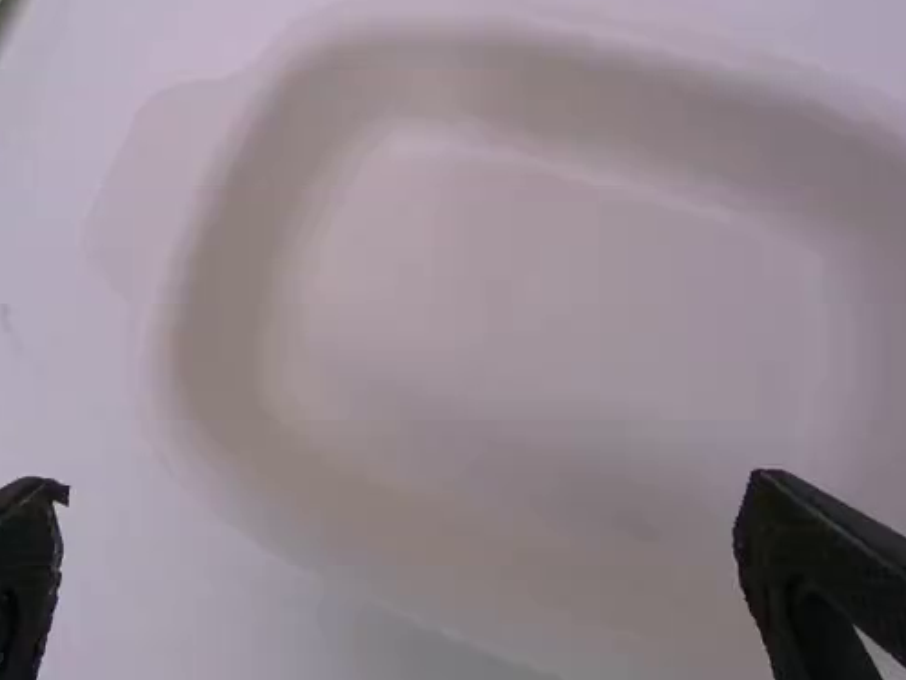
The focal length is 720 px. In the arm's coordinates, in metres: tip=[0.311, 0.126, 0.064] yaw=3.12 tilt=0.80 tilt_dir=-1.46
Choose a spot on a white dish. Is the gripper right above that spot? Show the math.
White dish: pixel (543, 48)
Going straight down, the gripper lands at: (455, 509)
Error right in the picture ≈ 0.029 m
Error up in the picture ≈ 0.117 m
Picture right, in the arm's axes = (cos(yaw), sin(yaw)) = (cos(3.12), sin(3.12)) = (-1.000, 0.022)
Picture up, in the arm's axes = (-sin(yaw), cos(yaw)) = (-0.022, -1.000)
Move = error right × picture right + error up × picture up = 0.029 × (-1.000, 0.022) + 0.117 × (-0.022, -1.000) = (-0.032, -0.116) m
Goal = tip + move = (0.311, 0.126) + (-0.032, -0.116) = (0.279, 0.010) m
Distance to move = √((-0.032)² + (-0.116)²) = 0.120 m
Lined up (within 0.02 m)? 0.120 ≥ 0.02, so no
